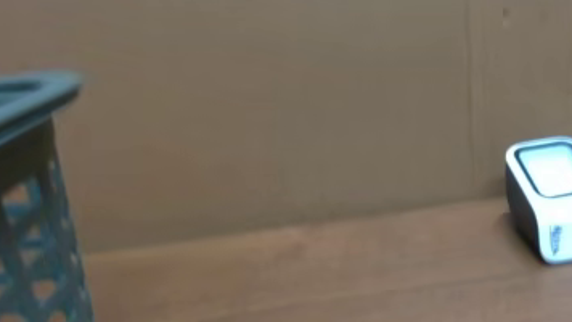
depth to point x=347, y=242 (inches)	25
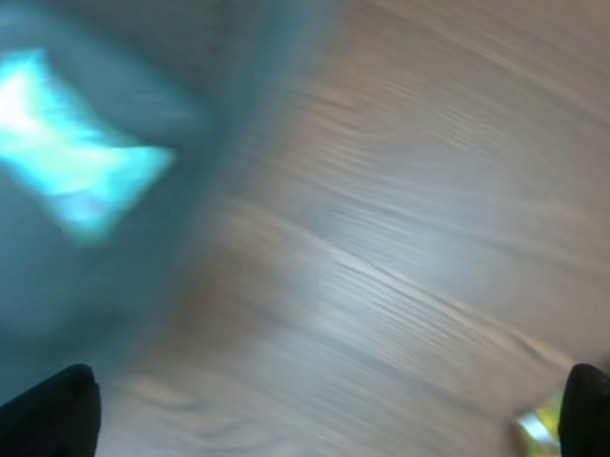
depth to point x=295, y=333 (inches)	17
